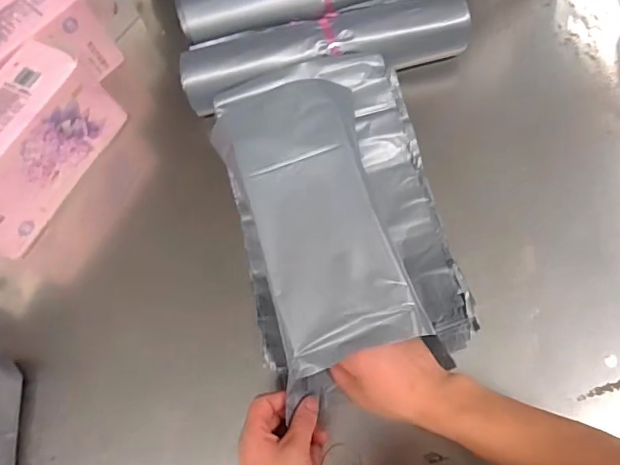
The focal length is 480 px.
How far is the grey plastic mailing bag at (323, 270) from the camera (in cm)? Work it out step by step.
Edges: (232, 106), (332, 387)
Physical span ≈ 31.5 cm
Span in pixels = √((332 - 232)² + (387 - 106)²) = 298 px
Distance from the camera = focal length × physical span / span in pixels = 480 × 31.5 / 298 = 50.7 cm
